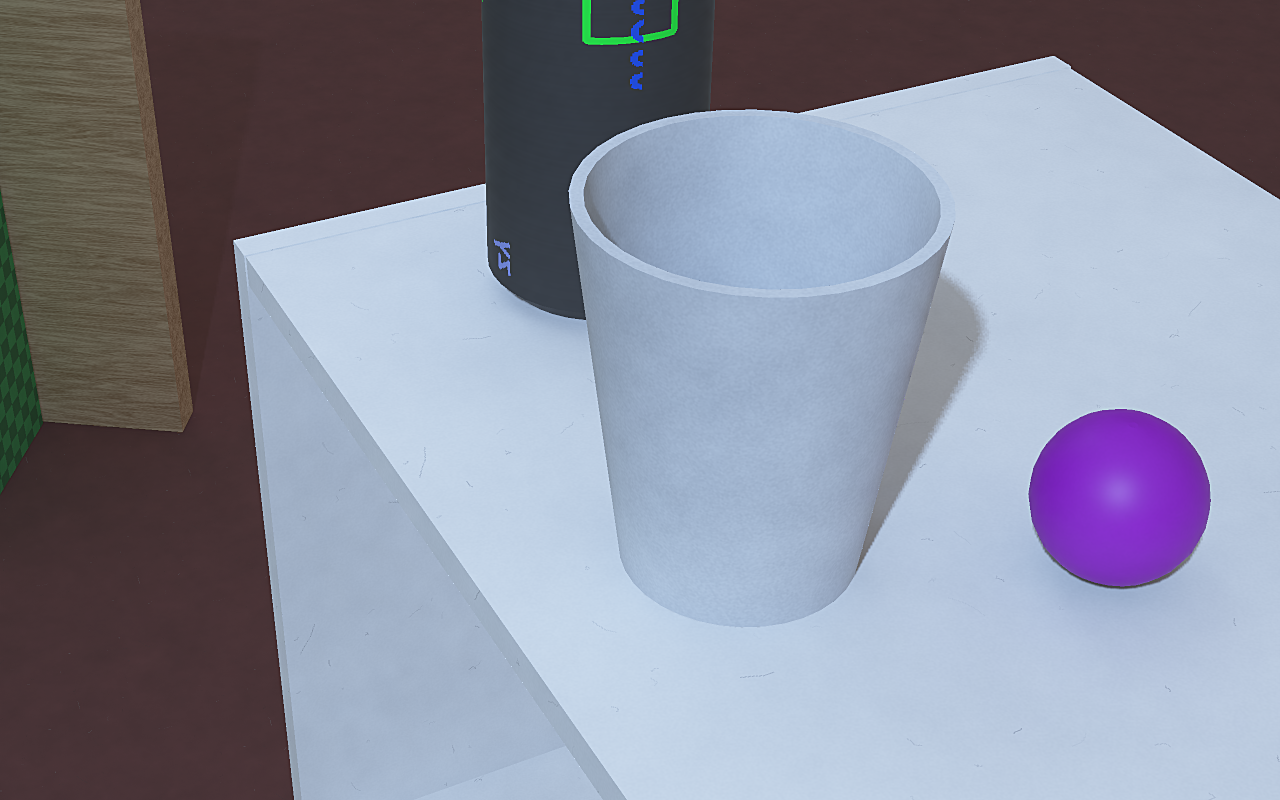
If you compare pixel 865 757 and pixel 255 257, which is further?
pixel 255 257

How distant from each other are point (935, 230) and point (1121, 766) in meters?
0.116

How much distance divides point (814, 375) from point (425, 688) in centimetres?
33.4

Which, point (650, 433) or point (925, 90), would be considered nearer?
point (650, 433)

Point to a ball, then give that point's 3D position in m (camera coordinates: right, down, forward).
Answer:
(1119, 497), at (0.103, 0.021, 0.424)

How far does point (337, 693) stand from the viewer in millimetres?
666

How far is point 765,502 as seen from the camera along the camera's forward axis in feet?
1.340

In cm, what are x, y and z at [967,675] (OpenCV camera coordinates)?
(7.0, 5.9, 42.3)

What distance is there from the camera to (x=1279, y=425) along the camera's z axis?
503 millimetres

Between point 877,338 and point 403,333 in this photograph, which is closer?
point 877,338

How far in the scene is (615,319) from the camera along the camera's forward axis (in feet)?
1.292

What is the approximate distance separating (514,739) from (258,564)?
1.963m

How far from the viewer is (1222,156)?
3.660 meters

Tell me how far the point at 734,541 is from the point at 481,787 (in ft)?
1.082

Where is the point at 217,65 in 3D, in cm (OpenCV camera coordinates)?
(-83.3, -65.9, 388.1)

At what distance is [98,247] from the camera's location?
8.841 feet

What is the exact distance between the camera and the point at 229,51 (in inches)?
154.94

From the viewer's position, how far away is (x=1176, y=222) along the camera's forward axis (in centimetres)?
58.9
